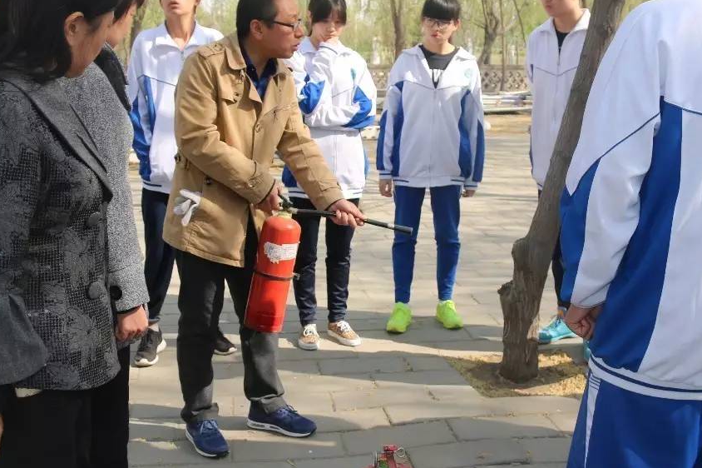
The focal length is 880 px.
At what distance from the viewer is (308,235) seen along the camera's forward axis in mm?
4840

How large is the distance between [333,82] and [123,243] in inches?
110

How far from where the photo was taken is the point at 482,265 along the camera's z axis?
669cm

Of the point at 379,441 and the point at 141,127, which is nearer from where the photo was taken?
the point at 379,441

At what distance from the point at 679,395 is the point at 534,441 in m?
1.67

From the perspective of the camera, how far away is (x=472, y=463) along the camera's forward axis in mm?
3394

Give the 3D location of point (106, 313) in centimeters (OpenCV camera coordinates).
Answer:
(-61, 20, 220)

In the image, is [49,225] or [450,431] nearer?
[49,225]

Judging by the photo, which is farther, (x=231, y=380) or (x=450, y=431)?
(x=231, y=380)

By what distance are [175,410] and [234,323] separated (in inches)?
48.9

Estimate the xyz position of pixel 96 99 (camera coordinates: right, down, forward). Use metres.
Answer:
(-0.69, -0.36, 2.36)

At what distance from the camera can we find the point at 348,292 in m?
5.92

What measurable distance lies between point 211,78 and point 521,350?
6.35 feet

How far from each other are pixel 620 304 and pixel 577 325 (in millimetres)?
168

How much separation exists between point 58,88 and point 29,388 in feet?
2.27

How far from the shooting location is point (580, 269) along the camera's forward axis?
206 cm

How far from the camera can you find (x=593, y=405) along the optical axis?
2097 millimetres

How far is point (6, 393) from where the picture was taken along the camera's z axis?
1963 millimetres

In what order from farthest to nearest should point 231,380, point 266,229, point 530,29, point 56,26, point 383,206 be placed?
point 530,29, point 383,206, point 231,380, point 266,229, point 56,26

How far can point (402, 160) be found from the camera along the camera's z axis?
5115 mm

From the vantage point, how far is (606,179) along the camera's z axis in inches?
77.1

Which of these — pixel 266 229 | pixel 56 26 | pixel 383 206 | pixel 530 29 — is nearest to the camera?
pixel 56 26

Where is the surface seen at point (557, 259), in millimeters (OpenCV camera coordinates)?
(1106, 135, 4699)
